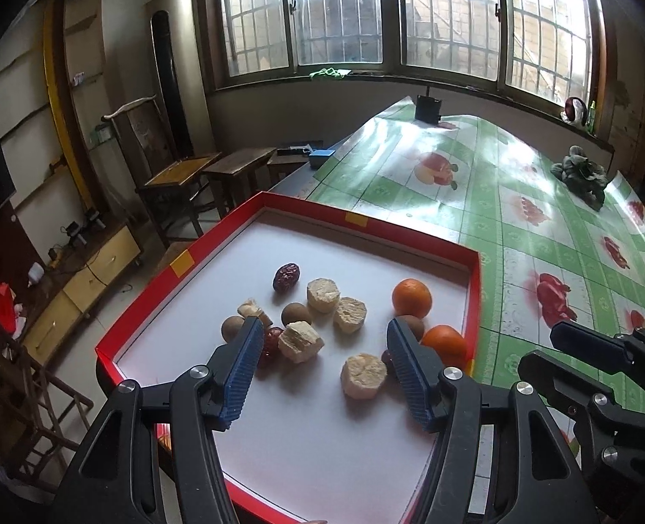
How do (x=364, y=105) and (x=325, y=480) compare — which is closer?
(x=325, y=480)

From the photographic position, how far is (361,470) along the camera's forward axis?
121 mm

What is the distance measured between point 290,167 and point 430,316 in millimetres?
1152

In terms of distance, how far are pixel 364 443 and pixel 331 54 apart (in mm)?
1836

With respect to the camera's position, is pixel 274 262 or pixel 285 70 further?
pixel 285 70

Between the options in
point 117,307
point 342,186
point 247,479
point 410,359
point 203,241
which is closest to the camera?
point 410,359

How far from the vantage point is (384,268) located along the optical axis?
24.7 centimetres

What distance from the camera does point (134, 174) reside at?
1188 millimetres

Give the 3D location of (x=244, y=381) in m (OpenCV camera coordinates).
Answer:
(-0.028, 0.044, 0.086)

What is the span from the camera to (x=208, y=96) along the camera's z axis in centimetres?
154.8

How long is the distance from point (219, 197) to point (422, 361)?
152.0 centimetres

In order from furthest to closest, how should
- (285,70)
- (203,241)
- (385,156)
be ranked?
(285,70), (385,156), (203,241)

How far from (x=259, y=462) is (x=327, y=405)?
6.1cm

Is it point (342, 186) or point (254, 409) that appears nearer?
point (254, 409)

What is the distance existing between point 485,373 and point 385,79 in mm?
1439

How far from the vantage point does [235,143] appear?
1731mm

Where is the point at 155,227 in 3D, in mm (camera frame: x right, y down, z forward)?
(-1071, -217, 1420)

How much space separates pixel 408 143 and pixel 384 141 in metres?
0.04

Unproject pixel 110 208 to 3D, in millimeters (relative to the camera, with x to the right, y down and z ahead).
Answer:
(-1447, -366, 1319)

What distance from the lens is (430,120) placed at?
1.586 feet

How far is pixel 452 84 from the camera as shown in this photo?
3.287ft

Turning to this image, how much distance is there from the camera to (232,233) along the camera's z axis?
11.22 inches

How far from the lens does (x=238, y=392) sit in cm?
7.8
